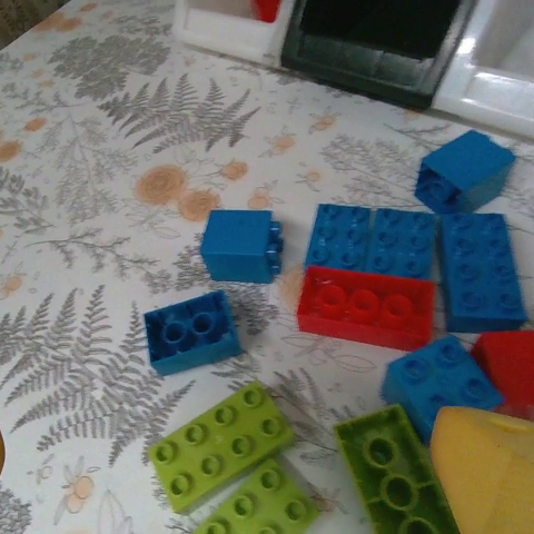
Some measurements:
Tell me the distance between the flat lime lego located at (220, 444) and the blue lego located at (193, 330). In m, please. 0.060
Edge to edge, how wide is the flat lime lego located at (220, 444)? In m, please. 0.032
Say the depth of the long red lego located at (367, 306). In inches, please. 8.8
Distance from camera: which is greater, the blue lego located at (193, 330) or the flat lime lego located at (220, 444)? blue lego
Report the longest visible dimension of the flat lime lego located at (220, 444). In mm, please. 63
